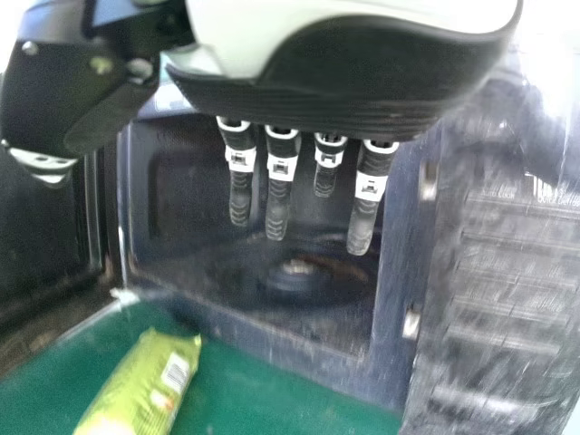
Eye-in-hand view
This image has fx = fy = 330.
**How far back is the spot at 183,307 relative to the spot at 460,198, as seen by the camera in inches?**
Roughly 5.4 inches.

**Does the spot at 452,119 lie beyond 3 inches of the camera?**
Yes.

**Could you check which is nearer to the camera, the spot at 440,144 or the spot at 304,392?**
The spot at 440,144.

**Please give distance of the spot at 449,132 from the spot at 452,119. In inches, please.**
Roughly 0.3 inches.

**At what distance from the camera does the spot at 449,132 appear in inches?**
Roughly 6.9 inches.

